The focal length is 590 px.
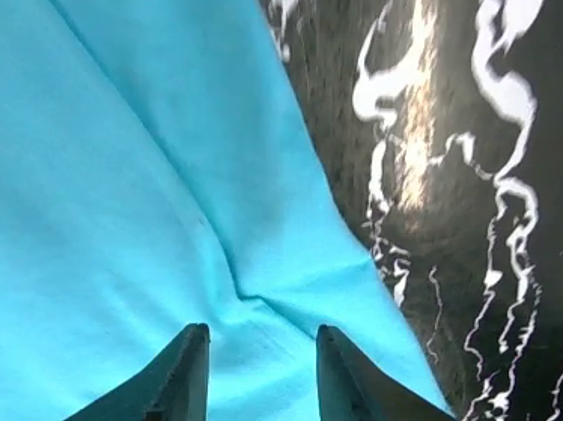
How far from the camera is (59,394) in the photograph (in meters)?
0.20

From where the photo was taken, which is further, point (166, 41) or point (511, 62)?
point (511, 62)

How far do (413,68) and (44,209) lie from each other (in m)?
0.12

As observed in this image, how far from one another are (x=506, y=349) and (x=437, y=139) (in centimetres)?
10.6

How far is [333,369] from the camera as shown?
0.12 metres

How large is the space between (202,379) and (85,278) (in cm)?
6.7

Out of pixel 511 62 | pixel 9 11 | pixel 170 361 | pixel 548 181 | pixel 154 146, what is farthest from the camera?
pixel 548 181

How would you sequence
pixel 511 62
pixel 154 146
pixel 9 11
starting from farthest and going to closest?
pixel 511 62 > pixel 154 146 > pixel 9 11

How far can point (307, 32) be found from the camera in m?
0.17

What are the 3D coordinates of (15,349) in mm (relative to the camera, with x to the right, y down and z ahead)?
(-86, 45, 185)

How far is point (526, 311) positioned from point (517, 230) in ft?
0.14

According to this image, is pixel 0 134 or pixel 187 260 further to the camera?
pixel 187 260

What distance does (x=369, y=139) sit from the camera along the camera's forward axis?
19.2 centimetres

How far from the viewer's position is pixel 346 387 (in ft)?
0.34

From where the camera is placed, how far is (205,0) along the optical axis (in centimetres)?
15.8

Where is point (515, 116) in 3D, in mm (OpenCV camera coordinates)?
(78, -31, 202)

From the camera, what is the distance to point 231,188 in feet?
0.59

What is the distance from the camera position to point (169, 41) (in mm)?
159

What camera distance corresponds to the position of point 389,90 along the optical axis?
0.19 meters

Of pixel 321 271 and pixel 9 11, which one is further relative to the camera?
pixel 321 271

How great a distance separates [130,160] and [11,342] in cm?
7.3

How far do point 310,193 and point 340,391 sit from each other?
0.08 metres

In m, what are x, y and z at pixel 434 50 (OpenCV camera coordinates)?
(0.046, -0.048, 0.185)
